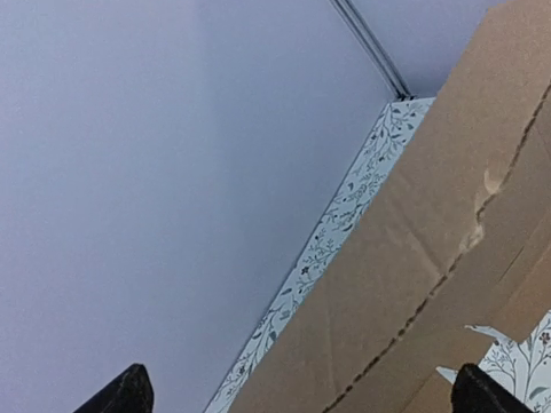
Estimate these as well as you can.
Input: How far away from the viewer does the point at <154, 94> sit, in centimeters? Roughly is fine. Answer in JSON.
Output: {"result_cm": 61}
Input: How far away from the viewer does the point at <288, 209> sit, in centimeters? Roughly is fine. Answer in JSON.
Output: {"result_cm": 80}
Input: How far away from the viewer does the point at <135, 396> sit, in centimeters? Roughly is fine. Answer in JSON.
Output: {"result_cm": 9}
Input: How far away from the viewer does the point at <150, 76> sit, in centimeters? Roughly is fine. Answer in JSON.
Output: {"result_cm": 60}
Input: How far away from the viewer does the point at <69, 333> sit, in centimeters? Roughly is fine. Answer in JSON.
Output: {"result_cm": 55}
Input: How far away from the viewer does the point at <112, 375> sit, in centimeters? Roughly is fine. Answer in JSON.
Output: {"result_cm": 60}
